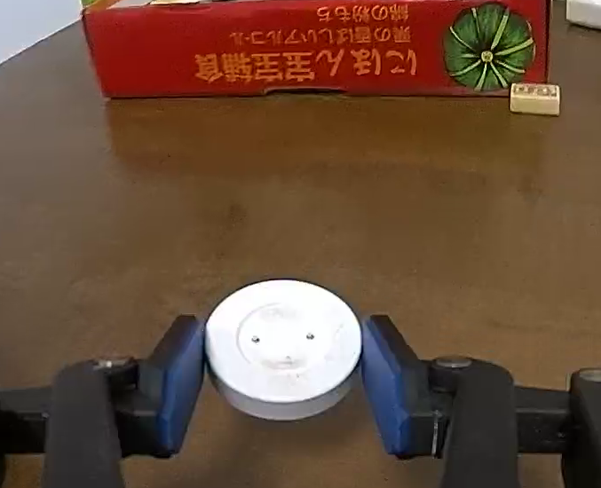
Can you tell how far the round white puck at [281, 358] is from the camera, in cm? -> approx. 14 cm
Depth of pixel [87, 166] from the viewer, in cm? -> approx. 40 cm
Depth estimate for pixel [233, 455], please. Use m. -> approx. 0.21 m
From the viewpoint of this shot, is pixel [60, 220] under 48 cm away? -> yep
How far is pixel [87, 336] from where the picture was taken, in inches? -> approx. 11 in
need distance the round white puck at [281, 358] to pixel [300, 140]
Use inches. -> approx. 11 in
